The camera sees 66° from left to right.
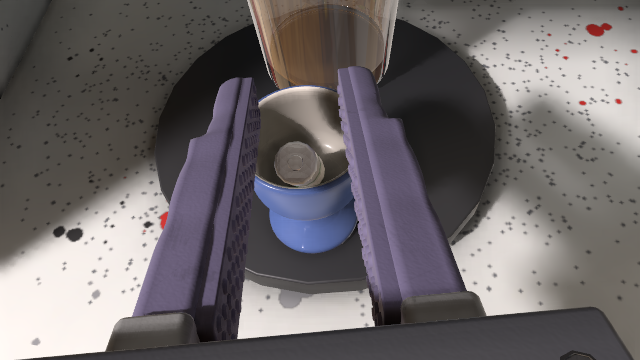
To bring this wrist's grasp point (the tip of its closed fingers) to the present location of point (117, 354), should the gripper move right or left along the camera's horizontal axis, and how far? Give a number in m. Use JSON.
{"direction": "left", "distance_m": 0.019}

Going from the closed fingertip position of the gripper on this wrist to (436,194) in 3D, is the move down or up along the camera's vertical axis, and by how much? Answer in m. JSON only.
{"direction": "down", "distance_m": 0.035}

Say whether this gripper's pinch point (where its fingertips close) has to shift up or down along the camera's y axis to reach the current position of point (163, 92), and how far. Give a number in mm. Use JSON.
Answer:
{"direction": "up", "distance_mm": 25}

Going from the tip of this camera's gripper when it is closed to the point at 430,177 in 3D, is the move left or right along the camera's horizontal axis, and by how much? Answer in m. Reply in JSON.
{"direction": "right", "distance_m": 0.061}

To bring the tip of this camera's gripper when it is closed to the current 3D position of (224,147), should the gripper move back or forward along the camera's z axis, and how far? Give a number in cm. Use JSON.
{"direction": "back", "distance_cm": 4.2}

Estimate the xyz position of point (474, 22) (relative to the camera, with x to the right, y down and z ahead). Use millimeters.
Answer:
(99, -101, 317)

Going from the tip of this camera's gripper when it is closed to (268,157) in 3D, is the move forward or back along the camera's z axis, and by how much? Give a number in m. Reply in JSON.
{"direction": "forward", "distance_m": 0.043}

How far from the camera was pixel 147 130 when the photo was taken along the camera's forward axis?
0.288m

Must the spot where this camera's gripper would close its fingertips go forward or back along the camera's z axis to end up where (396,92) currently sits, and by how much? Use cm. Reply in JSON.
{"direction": "forward", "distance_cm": 10.5}

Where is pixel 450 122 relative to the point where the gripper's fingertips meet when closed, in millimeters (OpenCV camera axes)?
(75, -2, 92)

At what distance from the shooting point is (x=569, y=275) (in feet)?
0.749

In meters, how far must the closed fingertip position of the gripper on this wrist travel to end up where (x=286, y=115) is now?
0.038

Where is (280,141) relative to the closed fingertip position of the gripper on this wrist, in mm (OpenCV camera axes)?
(-10, 12, 46)

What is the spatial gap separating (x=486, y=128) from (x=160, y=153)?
0.169m

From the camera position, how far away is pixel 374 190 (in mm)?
105

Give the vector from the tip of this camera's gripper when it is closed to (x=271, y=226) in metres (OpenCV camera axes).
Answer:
(-0.016, 0.050, 0.067)

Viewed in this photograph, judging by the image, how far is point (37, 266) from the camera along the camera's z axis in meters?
0.247

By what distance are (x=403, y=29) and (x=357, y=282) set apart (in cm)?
15.8

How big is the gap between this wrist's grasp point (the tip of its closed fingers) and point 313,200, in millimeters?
37

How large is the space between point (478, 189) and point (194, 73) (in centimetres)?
17.0
